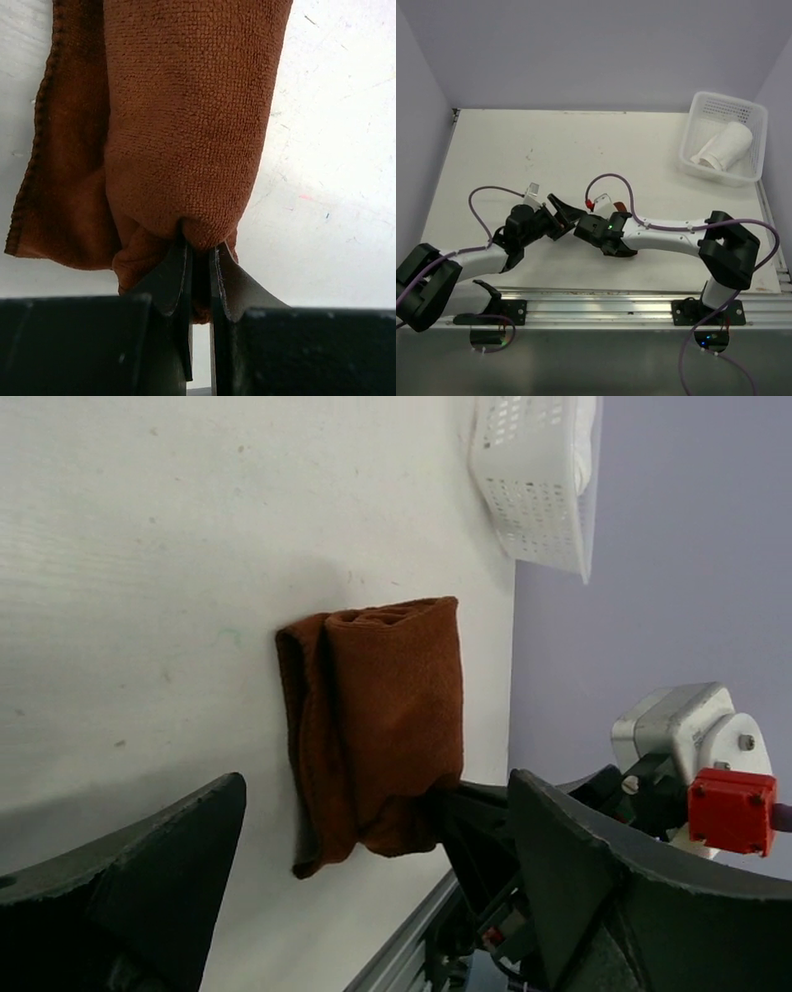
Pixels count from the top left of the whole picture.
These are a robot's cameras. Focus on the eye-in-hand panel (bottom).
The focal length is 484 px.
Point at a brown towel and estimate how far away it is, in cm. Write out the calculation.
Position in the image: (384, 719)
Opposite edges: (289, 745), (462, 731)
Size in pixels = √((462 − 289)² + (745 − 731)²) = 174 px
Actual size ≈ 9.5 cm
Distance = focal length × actual size / size in pixels = 484 × 9.5 / 174 = 26.4 cm
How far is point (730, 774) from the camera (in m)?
0.14
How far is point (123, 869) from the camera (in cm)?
8.1
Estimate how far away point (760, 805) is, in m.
0.13
